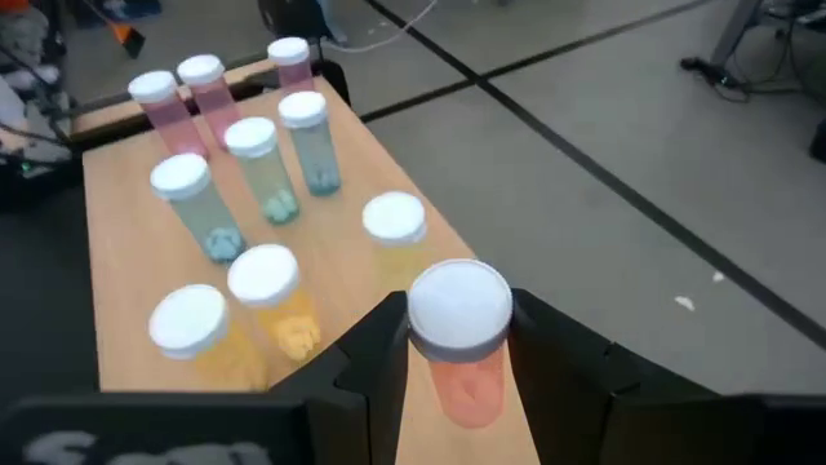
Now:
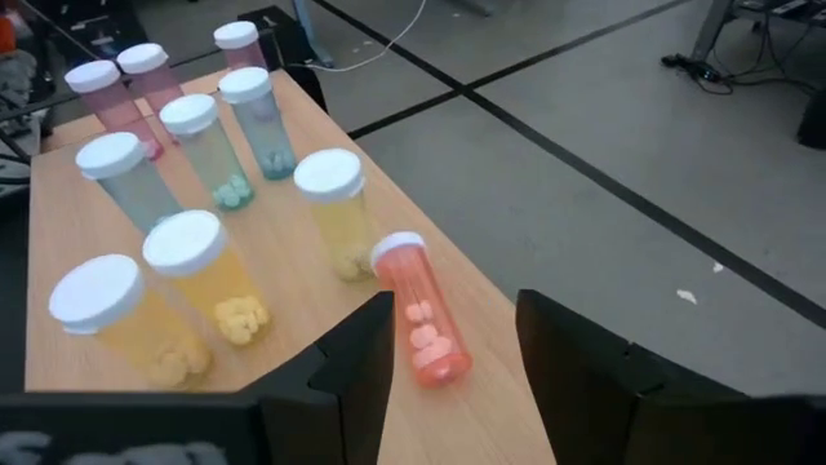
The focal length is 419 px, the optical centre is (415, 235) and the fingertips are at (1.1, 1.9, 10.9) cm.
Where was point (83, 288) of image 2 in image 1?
[179, 318]
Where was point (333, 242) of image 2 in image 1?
[388, 273]
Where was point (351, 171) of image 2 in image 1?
[415, 219]
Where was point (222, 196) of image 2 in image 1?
[272, 211]
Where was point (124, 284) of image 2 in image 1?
[214, 316]
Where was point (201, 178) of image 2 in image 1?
[255, 194]
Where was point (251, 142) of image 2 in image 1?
[301, 162]
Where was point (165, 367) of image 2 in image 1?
[232, 380]
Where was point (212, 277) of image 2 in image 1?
[285, 307]
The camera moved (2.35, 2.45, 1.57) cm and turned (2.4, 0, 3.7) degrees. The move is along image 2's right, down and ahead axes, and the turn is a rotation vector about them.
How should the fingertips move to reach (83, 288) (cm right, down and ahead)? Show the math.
In image 1: (179, 318)
Lens distortion: small
Corrected for the turn = (179, 318) rotated by (-2.4, 0, -3.7) degrees = (183, 352)
Parallax in x = 183 - 83 = 100 px
Pixels from centre = 183 - 415 = -232 px
Depth = (focal length × move right - pixels from centre × move ahead) / parallax = (419 × 2.35 - (-232) × 1.57) / 100 = (984.65 - (-364.24)) / 100 = 1348.89 / 100 = 13.5 cm
Right of the camera ≈ -10.9 cm
Down from the camera ≈ 1.7 cm
Offset = (right, down, depth) - fingertips = (-10.9, 1.7, 13.5) - (1.1, 1.9, 10.9) = (-12.0, -0.2, 2.6) cm
Would the fingertips close on that exact spot? no
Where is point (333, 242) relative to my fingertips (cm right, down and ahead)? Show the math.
In image 1: (388, 273)
Lens distortion: small
Corrected for the turn = (388, 273) rotated by (-2.4, 0, -3.7) degrees = (391, 292)
Parallax in x = 391 - 333 = 58 px
Pixels from centre = 391 - 415 = -24 px
Depth = (focal length × move right - pixels from centre × move ahead) / parallax = (419 × 2.35 - (-24) × 1.57) / 58 = (984.65 - (-37.68)) / 58 = 1022.33 / 58 = 17.6 cm
Right of the camera = (x - centre x) × depth / focal length = (333 - 415) × 17.6 / 419 = -3.4 cm
Down from the camera = (y - centre y) × depth / focal length = (242 - 235) × 17.6 / 419 = 0.3 cm
Offset = (right, down, depth) - fingertips = (-3.4, 0.3, 17.6) - (1.1, 1.9, 10.9) = (-4.5, -1.6, 6.7) cm
Would the fingertips close on that exact spot? no
